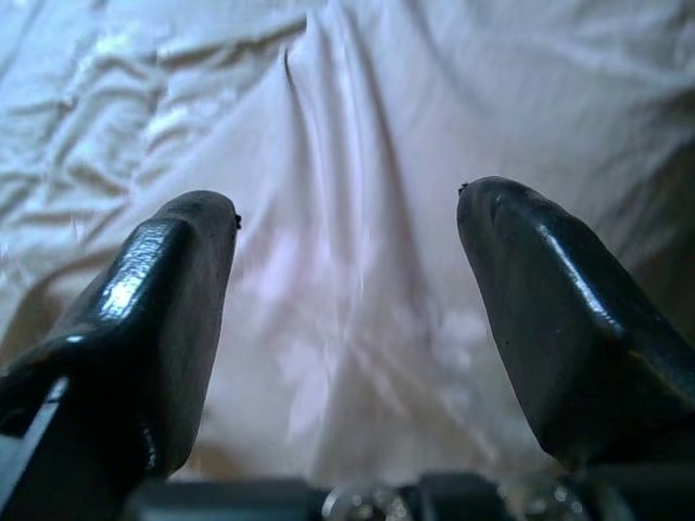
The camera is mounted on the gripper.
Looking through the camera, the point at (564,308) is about 6.3 centimetres away.
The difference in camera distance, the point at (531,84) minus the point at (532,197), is 21.2 centimetres.
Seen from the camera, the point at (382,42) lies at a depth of 35.7 centimetres.
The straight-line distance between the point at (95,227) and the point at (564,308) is 50.8 centimetres.
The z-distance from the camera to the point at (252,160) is 32.7 centimetres.
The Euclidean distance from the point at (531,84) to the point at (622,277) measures 27.0 centimetres.
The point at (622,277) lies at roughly 6.2 centimetres from the camera.
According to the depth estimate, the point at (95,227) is 46.8 centimetres from the camera.
